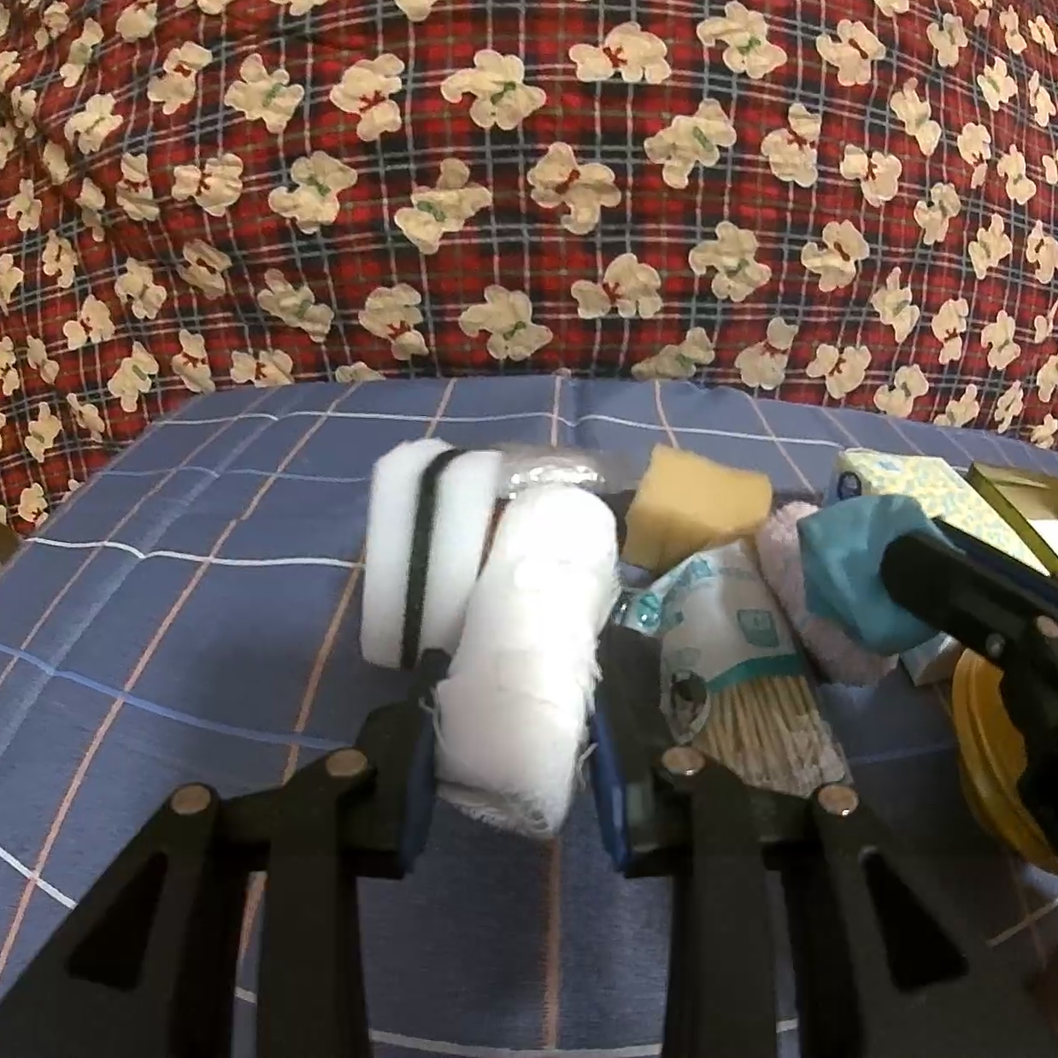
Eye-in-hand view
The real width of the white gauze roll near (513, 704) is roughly 28 millimetres.
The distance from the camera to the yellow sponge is 220 millimetres.
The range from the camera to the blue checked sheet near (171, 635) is 194 millimetres.
